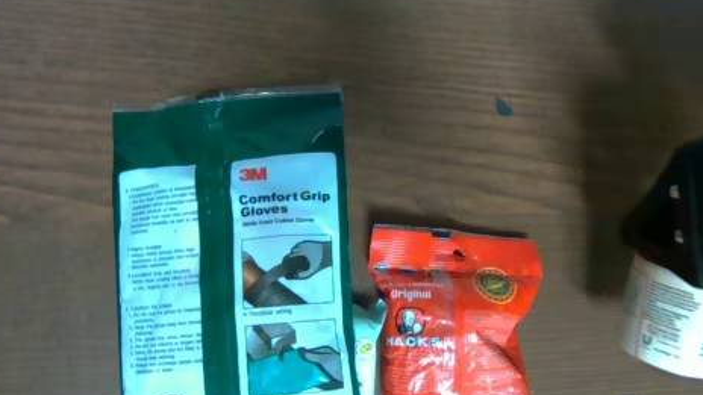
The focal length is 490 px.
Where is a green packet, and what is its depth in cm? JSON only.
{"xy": [229, 159], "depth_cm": 28.2}
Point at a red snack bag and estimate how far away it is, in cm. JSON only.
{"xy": [458, 279], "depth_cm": 30.2}
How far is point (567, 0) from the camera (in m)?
0.370
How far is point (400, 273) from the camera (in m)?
0.300
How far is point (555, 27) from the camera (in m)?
0.366
